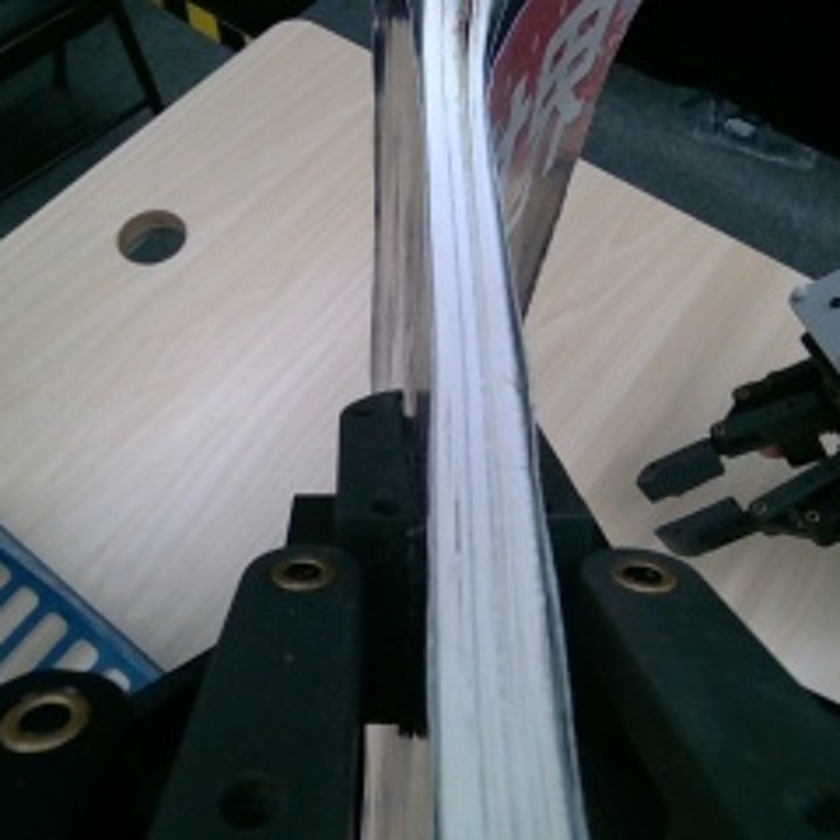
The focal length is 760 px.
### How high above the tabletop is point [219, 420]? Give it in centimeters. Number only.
0

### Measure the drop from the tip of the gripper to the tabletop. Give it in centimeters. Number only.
32

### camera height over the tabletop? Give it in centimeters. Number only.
42

